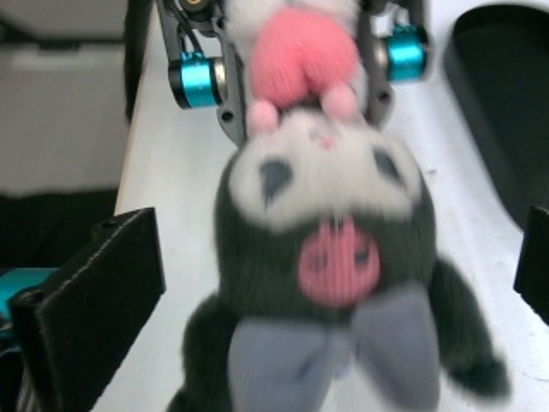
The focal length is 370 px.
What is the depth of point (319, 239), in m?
0.066
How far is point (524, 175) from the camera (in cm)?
31.5
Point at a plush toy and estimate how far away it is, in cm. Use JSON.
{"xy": [292, 35], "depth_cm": 8.4}
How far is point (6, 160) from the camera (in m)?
1.168
